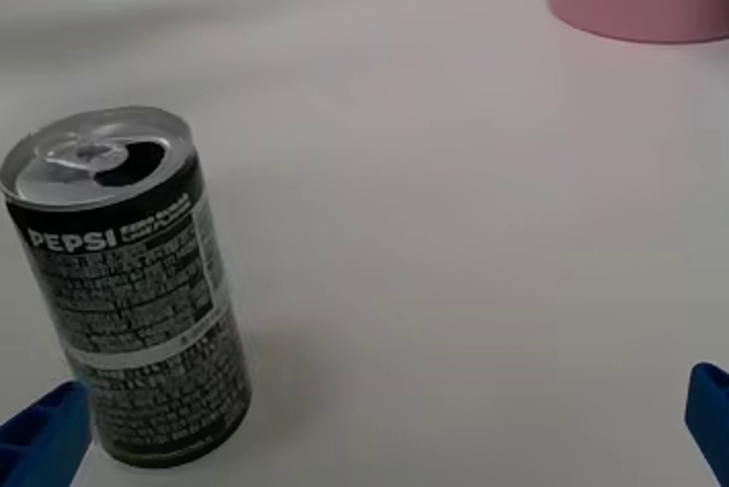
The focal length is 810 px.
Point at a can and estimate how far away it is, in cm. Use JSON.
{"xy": [126, 284], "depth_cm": 21.4}
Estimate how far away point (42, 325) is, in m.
0.321
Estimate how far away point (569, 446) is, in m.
0.254
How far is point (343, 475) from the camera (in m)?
0.251
